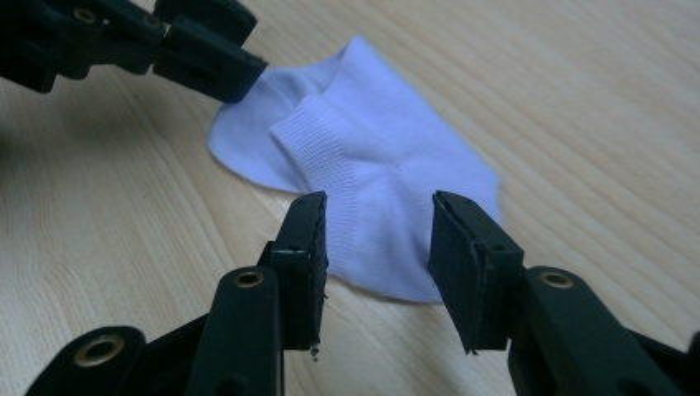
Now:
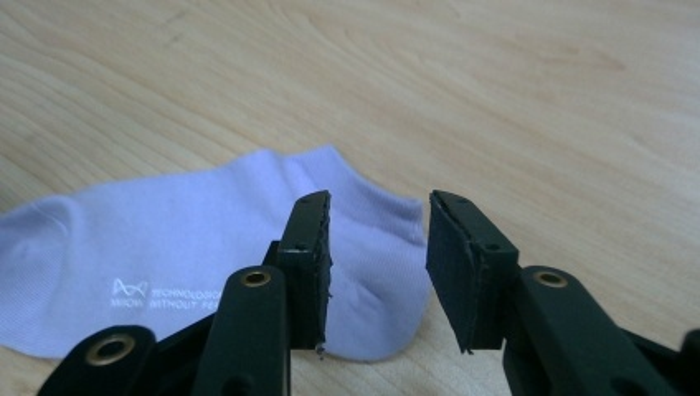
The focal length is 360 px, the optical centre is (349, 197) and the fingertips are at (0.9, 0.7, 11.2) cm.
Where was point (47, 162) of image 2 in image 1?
[277, 53]
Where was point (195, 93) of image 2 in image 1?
[422, 22]
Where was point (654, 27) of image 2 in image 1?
out of view
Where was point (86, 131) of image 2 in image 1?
[315, 35]
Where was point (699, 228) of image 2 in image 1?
out of view
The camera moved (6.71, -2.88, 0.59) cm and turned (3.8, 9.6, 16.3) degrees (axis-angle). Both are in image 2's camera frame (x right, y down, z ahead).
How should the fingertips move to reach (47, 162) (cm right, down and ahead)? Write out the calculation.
Same point in image 1: (277, 53)
Lens distortion: small
Corrected for the turn = (277, 53) rotated by (-3.8, -9.6, -16.3) degrees = (178, 108)
Parallax in x = 178 - 47 = 131 px
Pixels from centre = 178 - 349 = -171 px
Depth = (focal length × move right - pixels from centre × move ahead) / parallax = (360 × 6.71 - (-171) × 0.59) / 131 = (2415.6 - (-100.89)) / 131 = 2516.49 / 131 = 19.2 cm
Right of the camera ≈ -16.3 cm
Down from the camera ≈ -1.9 cm
Offset = (right, down, depth) - fingertips = (-16.3, -1.9, 19.2) - (0.9, 0.7, 11.2) = (-17.2, -2.6, 8.0) cm
Between the fingers? no
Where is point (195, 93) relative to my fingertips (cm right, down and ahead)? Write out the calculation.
Same point in image 1: (422, 22)
Lens distortion: small
Corrected for the turn = (422, 22) rotated by (-3.8, -9.6, -16.3) degrees = (314, 47)
Parallax in x = 314 - 195 = 119 px
Pixels from centre = 314 - 349 = -35 px
Depth = (focal length × move right - pixels from centre × move ahead) / parallax = (360 × 6.71 - (-35) × 0.59) / 119 = (2415.6 - (-20.65)) / 119 = 2436.25 / 119 = 20.5 cm
Right of the camera = (x - centre x) × depth / focal length = (195 - 349) × 20.5 / 360 = -8.8 cm
Down from the camera = (y - centre y) × depth / focal length = (93 - 197) × 20.5 / 360 = -5.9 cm
Offset = (right, down, depth) - fingertips = (-8.8, -5.9, 20.5) - (0.9, 0.7, 11.2) = (-9.7, -6.6, 9.3) cm
Between the fingers? no
